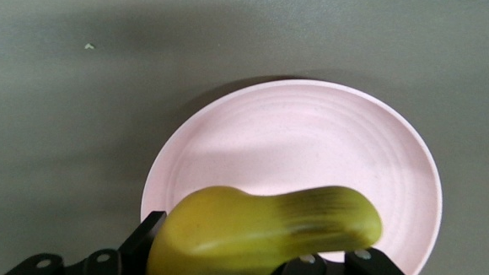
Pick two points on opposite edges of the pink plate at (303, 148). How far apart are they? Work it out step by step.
Real span ~ 17.5 cm
Opposite edges: (171, 137), (442, 196)
Span in pixels = sqrt((442 - 171)**2 + (196 - 137)**2) = 277 px
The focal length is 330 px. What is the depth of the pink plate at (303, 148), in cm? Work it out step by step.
Depth = focal length * real span / span in pixels = 330 * 17.5 / 277 = 20.8 cm
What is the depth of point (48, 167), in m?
0.232
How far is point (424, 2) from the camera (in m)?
0.200
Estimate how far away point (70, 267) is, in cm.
10.9
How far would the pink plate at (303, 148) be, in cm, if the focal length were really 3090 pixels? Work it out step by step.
Depth = focal length * real span / span in pixels = 3090 * 17.5 / 277 = 195.2 cm
